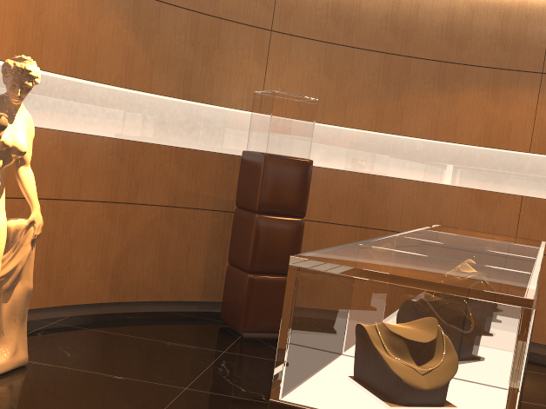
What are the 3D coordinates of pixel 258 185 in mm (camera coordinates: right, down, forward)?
(-112, -152, 6177)

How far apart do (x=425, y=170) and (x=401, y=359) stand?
5630 millimetres

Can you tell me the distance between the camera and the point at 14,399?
419cm

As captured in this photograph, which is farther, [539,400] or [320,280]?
[539,400]

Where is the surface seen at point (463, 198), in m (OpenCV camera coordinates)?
(1.82, -0.06, 7.26)

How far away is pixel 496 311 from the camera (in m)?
1.76

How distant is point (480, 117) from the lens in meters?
7.20

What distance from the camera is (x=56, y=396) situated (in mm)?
4314

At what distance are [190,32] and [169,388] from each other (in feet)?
10.5

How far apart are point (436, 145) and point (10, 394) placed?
14.9ft

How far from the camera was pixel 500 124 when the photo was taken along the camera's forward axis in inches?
282

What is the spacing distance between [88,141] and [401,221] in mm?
3018

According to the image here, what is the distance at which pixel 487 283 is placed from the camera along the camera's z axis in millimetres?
1913

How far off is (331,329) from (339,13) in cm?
567

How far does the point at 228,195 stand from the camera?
22.9ft

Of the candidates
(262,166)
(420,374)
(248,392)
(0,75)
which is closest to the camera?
(420,374)

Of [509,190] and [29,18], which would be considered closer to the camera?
[29,18]

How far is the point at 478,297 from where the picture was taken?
1.78m

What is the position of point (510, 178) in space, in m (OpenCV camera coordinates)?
(2.24, -0.25, 7.14)

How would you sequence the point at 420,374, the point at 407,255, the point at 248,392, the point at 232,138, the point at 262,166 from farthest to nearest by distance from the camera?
the point at 232,138 → the point at 262,166 → the point at 248,392 → the point at 407,255 → the point at 420,374

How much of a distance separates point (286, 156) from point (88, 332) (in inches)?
80.2

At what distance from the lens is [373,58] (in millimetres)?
7240

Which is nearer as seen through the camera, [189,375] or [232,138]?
[189,375]
